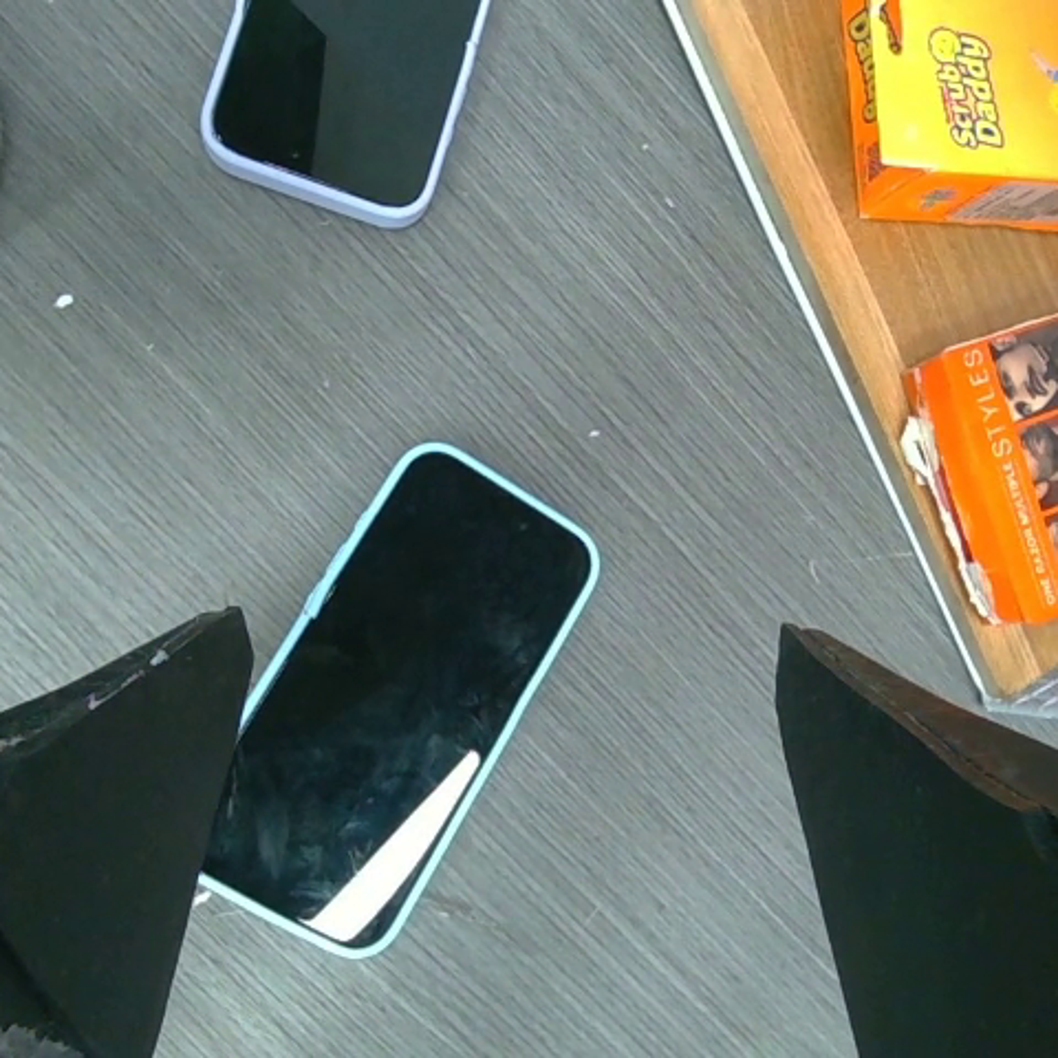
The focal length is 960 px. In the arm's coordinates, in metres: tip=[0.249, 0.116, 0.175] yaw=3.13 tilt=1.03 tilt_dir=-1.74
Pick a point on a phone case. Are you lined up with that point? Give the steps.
Phone case: at (250, 170)
Spot straight below the gripper: (391, 645)
Error right in the image ≈ -0.049 m
Error up in the image ≈ 0.146 m
Image right, in the arm's axes = (cos(yaw), sin(yaw)) = (cos(3.13), sin(3.13)) = (-1.000, 0.012)
Image up, in the arm's axes = (-sin(yaw), cos(yaw)) = (-0.012, -1.000)
Move = error right × image right + error up × image up = -0.049 × (-1.000, 0.012) + 0.146 × (-0.012, -1.000) = (0.047, -0.147) m
New position = tip + move = (0.249, 0.116) + (0.047, -0.147) = (0.296, -0.031) m
Distance to move = √(0.047² + (-0.147)²) = 0.154 m
Lined up (within 0.02 m)? 0.154 ≥ 0.02, so no
